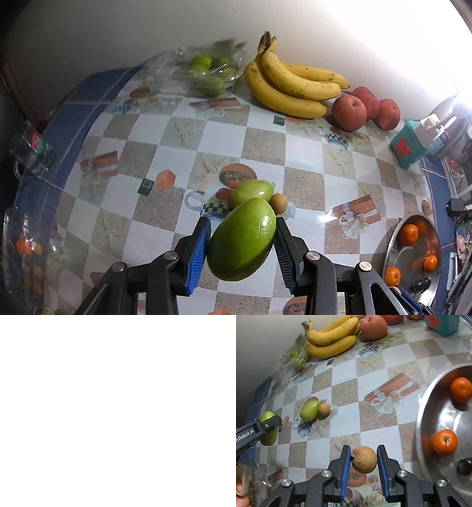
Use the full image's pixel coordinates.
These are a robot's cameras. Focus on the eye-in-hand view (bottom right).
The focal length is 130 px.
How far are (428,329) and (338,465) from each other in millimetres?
366

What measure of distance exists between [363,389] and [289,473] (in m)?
0.27

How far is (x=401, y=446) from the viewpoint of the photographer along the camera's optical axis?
0.19 metres

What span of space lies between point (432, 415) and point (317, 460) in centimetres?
23.1

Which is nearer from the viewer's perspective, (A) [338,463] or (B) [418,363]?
(A) [338,463]

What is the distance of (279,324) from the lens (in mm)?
376

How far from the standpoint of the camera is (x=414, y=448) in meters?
0.18

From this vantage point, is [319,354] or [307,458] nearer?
[307,458]

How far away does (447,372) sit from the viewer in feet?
0.54

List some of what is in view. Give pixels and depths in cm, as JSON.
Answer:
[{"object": "teal box", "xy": [441, 318], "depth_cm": 18.9}, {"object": "small round brown fruit", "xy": [364, 459], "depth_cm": 10.7}]

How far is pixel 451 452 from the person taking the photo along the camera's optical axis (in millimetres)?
131

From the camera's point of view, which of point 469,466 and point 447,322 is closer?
point 469,466

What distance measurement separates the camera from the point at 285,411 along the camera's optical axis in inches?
14.82

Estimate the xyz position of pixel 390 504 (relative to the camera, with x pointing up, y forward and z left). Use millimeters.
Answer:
(-142, 159, -54)

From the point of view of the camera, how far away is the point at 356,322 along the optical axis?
300 mm

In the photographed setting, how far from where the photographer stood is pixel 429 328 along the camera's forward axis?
0.840ft

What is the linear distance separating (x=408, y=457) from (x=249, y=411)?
0.84 m

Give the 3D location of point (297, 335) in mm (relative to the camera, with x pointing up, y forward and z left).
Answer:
(307, 436, 232)
